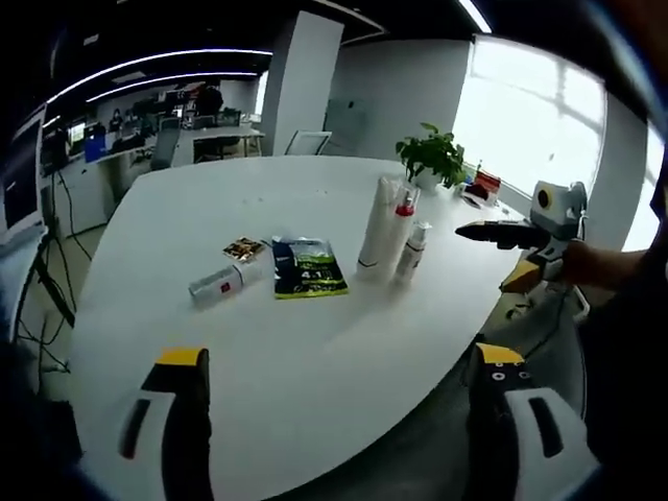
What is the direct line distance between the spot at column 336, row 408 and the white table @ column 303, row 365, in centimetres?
about 6.7 centimetres
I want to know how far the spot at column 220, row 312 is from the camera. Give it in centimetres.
about 27.4 centimetres
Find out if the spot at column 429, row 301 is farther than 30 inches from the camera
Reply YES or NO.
NO
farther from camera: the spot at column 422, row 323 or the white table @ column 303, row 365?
the spot at column 422, row 323
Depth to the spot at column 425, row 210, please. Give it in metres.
about 0.765 metres
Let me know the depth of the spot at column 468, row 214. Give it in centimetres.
about 87.5 centimetres
